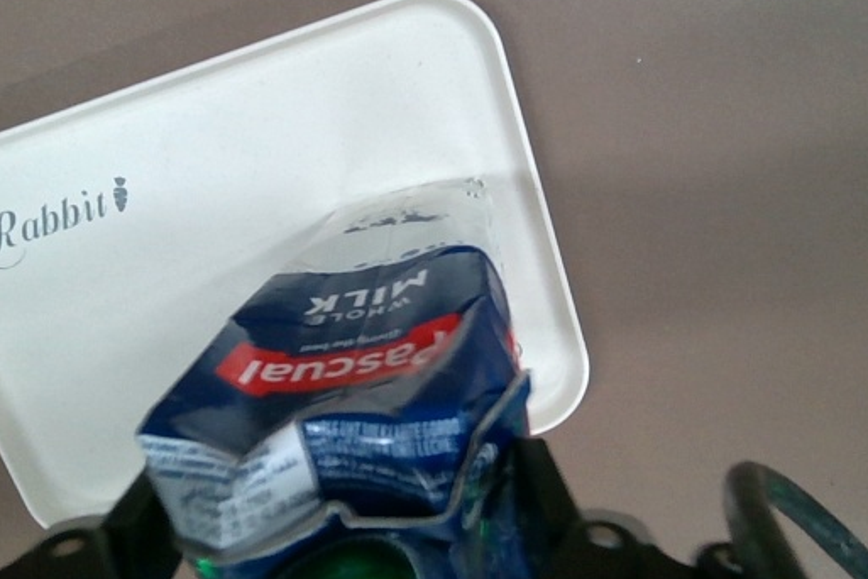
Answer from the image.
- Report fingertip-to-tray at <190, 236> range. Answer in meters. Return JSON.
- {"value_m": 0.185}
